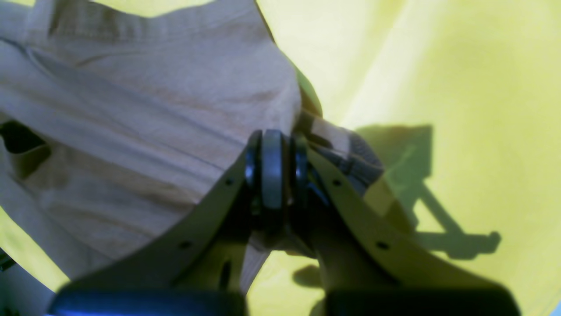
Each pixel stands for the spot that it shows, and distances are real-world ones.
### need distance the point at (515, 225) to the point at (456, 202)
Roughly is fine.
The distance from the point at (515, 225) to the point at (456, 202) is 35 mm.

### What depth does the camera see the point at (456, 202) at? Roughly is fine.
The z-distance from the camera to the point at (456, 202) is 140 mm.

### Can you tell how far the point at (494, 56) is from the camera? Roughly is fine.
The point at (494, 56) lies at roughly 122 mm from the camera.

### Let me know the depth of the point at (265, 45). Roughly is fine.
The point at (265, 45) is at a depth of 130 mm.

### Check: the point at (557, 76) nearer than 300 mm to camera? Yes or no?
Yes

